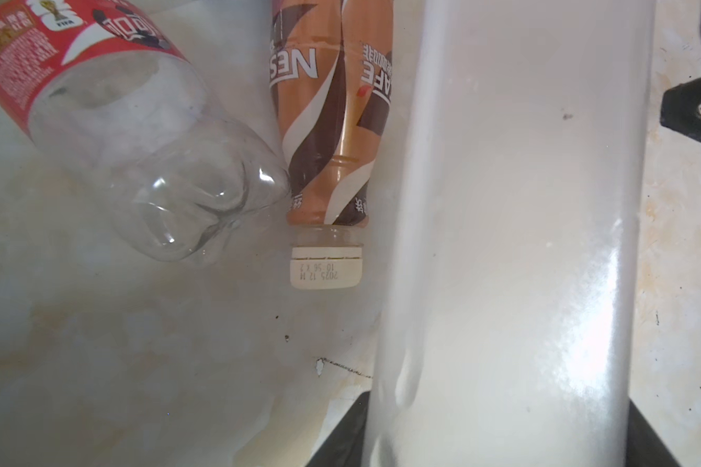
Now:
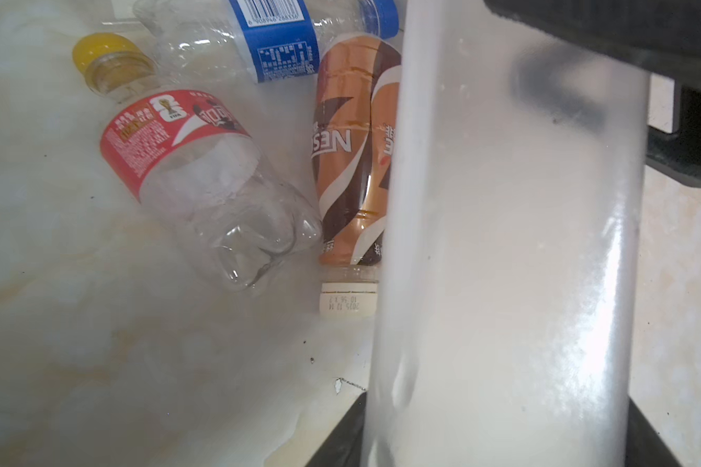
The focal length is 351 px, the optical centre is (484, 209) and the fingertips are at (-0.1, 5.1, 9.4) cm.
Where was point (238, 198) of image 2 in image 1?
[166, 138]
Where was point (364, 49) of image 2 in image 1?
out of view
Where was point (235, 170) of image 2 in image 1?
[161, 102]
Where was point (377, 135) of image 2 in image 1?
[352, 56]
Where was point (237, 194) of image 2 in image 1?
[164, 134]
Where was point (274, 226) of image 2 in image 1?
[216, 176]
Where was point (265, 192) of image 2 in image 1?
[201, 131]
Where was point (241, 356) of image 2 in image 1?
[198, 335]
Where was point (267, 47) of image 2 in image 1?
out of view
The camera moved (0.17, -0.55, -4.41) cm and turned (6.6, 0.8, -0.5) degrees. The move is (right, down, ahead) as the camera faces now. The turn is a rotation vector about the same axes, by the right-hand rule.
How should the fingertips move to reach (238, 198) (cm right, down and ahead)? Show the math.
Match in image 1: (166, 138)
Lens distortion: small
With the camera's turn undone = (166, 138) rotated by (-6.6, -0.8, 0.5) degrees = (163, 176)
Parallax in x = 163 - 238 = -75 px
Pixels from centre = 163 - 484 = -321 px
Depth = (focal length * move right - pixels from centre * move ahead) / parallax = (351 * 0.17 - (-321) * (-4.41)) / (-75) = (59.67 - 1415.61) / (-75) = -1355.94 / (-75) = 18.1 cm
Right of the camera = (x - centre x) * depth / focal length = (238 - 484) * 18.1 / 351 = -12.7 cm
Down from the camera = (y - centre y) * depth / focal length = (198 - 209) * 18.1 / 351 = -0.6 cm
Offset = (right, down, depth) - fingertips = (-12.7, -0.6, 18.1) - (-0.1, 5.1, 9.4) = (-12.6, -5.7, 8.7) cm
If I closed now, would that point be between the fingertips? no
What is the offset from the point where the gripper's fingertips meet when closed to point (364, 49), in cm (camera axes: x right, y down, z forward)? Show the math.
Match in image 1: out of view, so can't triangulate
Depth by eye: about 21.8 cm
Right of the camera: about -7.5 cm
Down from the camera: about -9.3 cm
Offset = (right, down, depth) - fingertips = (-7.5, -9.3, 21.8) - (-0.1, 5.1, 9.4) = (-7.4, -14.4, 12.4) cm
If I closed now, would that point be between the fingertips? no
